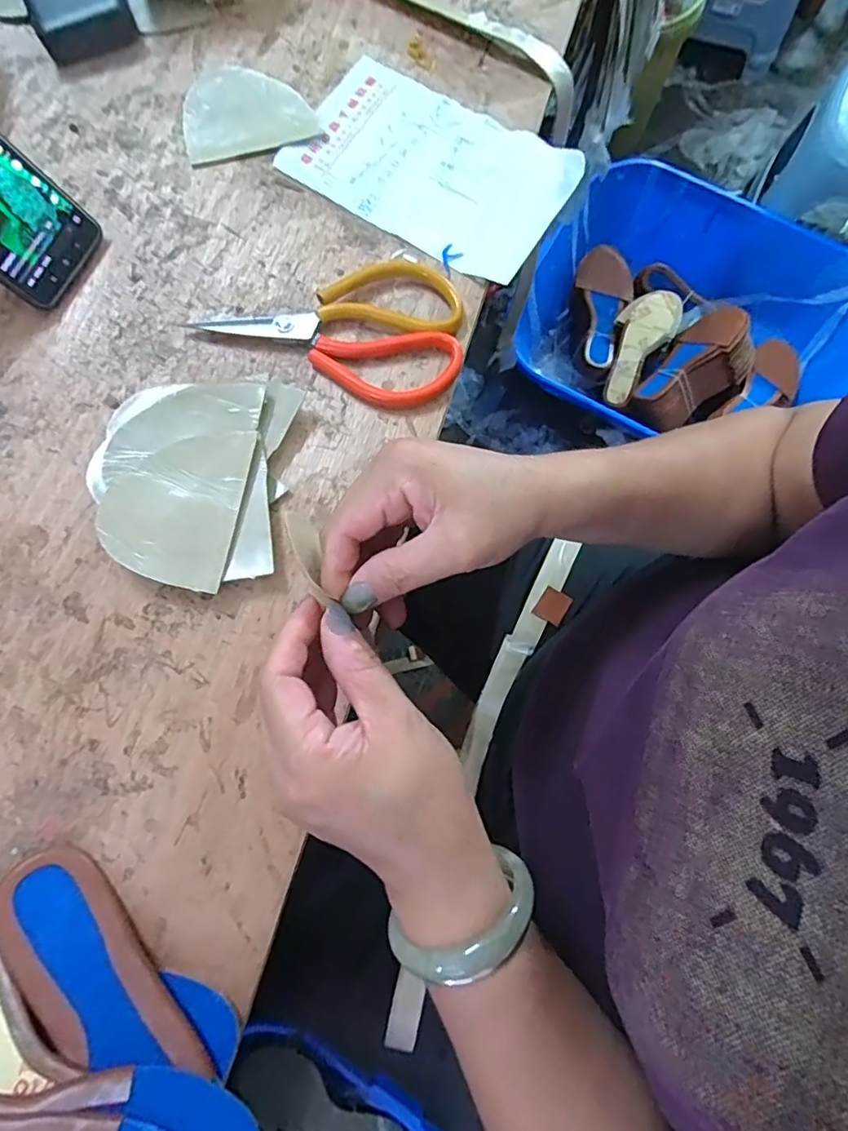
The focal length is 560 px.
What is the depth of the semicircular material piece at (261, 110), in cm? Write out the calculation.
Opposite edges: (182, 121), (320, 121)
Real size ~ 10.8 cm
Size in pixels = 320 - 182 = 138 px
Depth = focal length * real size / size in pixels = 560 * 10.8 / 138 = 43.8 cm
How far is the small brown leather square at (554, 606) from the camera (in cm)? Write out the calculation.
Opposite edges: (562, 591), (543, 621)
Real size ~ 3.1 cm
Size in pixels = sqrt((562 - 543)**2 + (621 - 591)**2) = 36 px
Depth = focal length * real size / size in pixels = 560 * 3.1 / 36 = 48.2 cm
